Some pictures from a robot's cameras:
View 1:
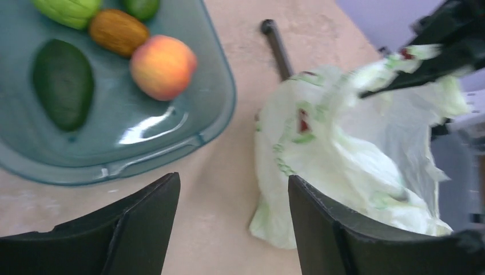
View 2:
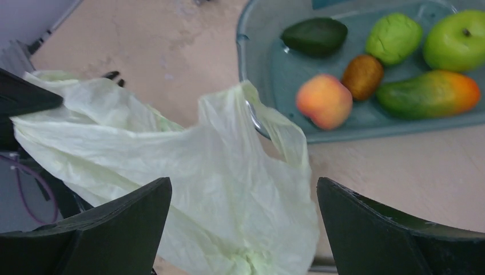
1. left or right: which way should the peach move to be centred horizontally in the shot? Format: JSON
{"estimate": "left"}
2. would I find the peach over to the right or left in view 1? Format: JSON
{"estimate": "left"}
